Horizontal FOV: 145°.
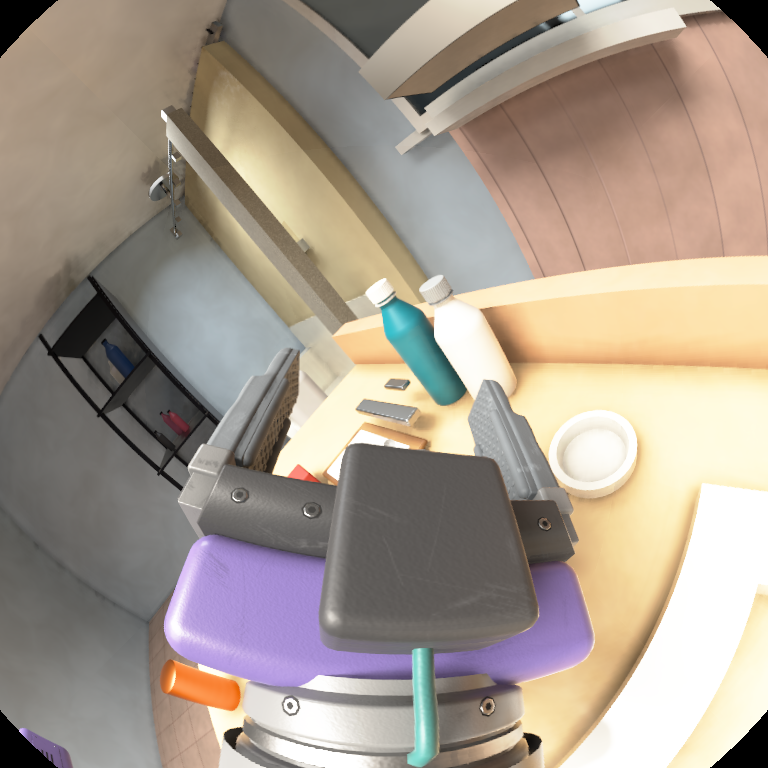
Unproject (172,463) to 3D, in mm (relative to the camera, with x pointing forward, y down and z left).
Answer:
(2257, 731, 1944)

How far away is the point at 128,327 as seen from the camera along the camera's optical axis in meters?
1.509

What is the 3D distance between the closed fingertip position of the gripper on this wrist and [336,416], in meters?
0.445

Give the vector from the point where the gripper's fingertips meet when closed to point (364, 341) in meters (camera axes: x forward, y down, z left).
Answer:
(0.453, -0.087, 0.042)

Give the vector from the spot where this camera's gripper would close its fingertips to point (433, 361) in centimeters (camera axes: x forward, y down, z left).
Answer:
(20.4, -2.8, -5.7)

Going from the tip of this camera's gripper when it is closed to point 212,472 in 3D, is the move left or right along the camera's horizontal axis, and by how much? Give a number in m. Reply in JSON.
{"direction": "left", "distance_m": 0.052}

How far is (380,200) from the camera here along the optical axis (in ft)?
3.895

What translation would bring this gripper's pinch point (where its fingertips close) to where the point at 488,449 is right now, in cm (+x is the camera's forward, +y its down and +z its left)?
(-2.5, 2.9, -4.6)

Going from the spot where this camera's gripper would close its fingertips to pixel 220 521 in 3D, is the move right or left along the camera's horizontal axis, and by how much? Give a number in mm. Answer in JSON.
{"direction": "left", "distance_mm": 39}

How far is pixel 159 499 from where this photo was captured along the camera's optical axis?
2164mm

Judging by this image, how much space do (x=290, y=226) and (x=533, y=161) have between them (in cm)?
135.2

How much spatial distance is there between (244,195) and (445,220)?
832mm

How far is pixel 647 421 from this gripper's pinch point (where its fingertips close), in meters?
0.236

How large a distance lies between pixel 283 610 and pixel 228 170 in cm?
143.2

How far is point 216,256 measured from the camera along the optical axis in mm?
2395

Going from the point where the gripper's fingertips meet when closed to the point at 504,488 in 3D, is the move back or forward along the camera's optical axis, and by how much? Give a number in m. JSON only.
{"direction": "back", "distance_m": 0.107}

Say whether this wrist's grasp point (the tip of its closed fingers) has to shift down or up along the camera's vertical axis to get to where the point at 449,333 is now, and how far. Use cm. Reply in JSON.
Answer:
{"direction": "up", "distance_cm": 5.2}

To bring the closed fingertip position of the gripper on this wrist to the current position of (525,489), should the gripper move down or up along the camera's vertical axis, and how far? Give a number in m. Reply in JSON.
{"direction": "down", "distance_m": 0.035}

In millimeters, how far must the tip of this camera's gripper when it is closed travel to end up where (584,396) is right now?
231

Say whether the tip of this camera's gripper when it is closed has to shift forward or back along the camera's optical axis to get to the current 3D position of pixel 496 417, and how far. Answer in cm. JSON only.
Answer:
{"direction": "back", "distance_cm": 3.1}
